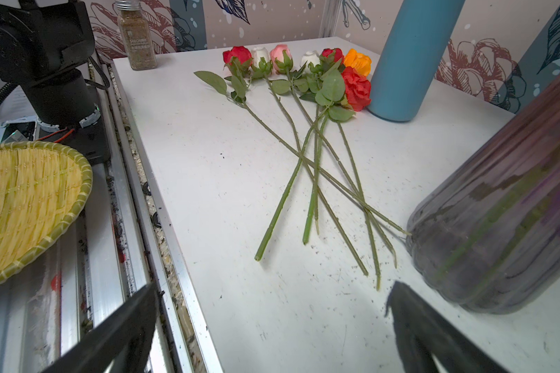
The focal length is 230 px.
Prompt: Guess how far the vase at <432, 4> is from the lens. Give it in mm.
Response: 325 mm

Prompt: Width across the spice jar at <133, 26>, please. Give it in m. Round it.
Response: 0.05 m

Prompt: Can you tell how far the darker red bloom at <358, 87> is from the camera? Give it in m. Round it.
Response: 0.42 m

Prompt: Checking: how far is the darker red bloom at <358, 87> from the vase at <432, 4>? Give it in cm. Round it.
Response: 14 cm

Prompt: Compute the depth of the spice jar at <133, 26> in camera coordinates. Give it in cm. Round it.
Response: 44 cm

